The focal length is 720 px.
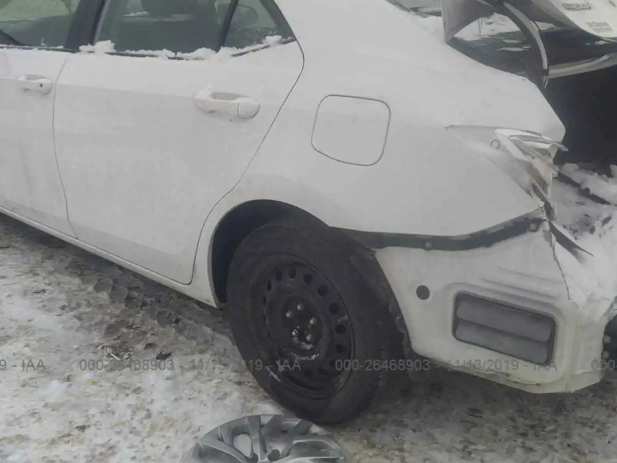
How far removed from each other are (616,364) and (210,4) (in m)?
1.86

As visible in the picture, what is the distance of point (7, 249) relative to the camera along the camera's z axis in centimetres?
402

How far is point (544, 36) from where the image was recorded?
2.23m

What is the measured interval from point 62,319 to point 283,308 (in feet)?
4.24

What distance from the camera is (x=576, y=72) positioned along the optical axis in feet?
7.43

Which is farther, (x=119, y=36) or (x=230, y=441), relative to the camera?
(x=119, y=36)

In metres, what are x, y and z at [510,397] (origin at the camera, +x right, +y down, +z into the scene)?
(0.78, 0.64, 2.79)

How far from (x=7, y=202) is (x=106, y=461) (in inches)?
69.0

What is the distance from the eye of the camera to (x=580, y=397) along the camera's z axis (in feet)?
9.19

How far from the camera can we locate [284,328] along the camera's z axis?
2.53m

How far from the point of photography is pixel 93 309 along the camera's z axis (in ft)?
11.1

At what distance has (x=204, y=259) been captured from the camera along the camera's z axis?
8.79 feet

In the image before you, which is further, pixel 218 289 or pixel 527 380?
pixel 218 289

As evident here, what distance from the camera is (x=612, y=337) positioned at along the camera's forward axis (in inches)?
79.1

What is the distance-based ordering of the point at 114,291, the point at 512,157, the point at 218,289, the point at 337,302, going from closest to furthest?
the point at 512,157 < the point at 337,302 < the point at 218,289 < the point at 114,291

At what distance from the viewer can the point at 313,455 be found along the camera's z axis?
241 cm

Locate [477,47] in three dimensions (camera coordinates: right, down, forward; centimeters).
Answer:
(51, -56, 213)

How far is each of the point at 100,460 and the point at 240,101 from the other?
1.28 metres

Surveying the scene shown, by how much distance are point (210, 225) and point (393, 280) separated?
760 millimetres

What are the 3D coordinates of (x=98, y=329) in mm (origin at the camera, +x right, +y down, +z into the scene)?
(-925, 427, 3214)

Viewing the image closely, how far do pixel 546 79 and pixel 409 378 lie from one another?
4.34ft

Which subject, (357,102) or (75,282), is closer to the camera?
(357,102)

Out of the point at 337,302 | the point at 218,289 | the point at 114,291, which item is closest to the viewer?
the point at 337,302
